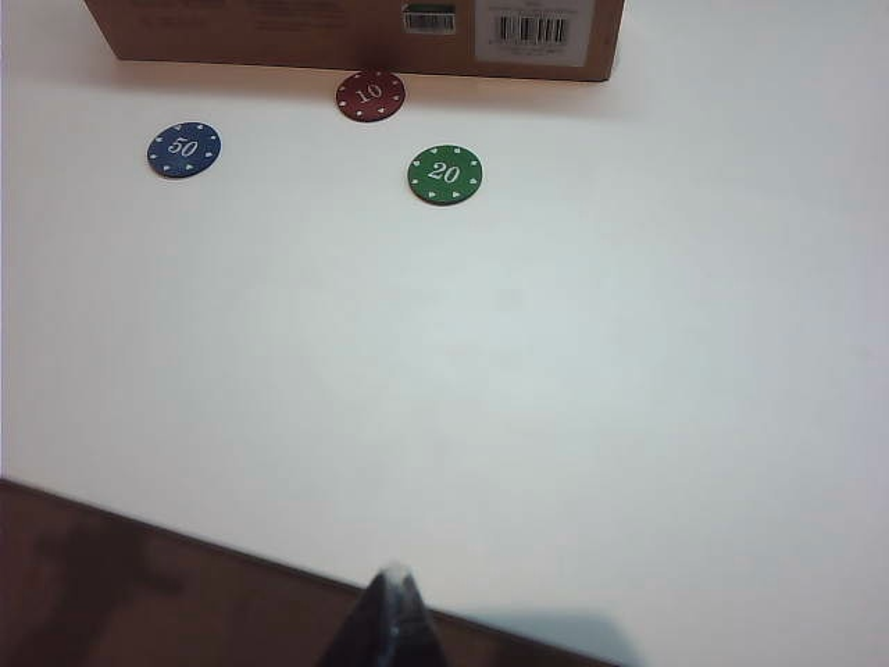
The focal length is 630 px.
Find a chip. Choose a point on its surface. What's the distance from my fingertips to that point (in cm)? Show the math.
Where the fingertips would meet: pixel (393, 577), depth ≈ 9.6 cm
Chip: pixel (184, 149), depth ≈ 34.2 cm
Forward = object depth - fingertip depth = 34.2 - 9.6 = 24.6 cm
Right of the fingertips ≈ -13.6 cm
Down from the fingertips ≈ -13.5 cm
Straight-line distance = √(forward² + right² + down²) = √(24.6² + (-13.6)² + (-13.5)²) = 31.2 cm
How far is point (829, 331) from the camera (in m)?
0.27
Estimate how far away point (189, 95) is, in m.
0.36
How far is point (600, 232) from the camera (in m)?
0.30
